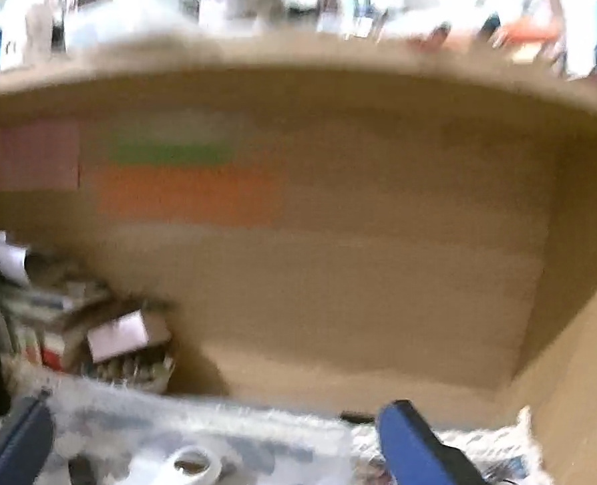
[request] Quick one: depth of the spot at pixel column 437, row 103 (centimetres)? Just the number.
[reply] 29.9
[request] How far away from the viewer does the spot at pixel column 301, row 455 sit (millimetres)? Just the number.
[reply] 363
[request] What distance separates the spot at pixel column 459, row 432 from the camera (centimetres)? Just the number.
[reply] 39.1
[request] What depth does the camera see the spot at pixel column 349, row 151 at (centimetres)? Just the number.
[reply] 41.5
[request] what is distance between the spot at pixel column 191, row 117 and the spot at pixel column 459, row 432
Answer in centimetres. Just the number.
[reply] 44.4
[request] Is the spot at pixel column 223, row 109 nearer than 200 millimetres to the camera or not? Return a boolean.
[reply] False
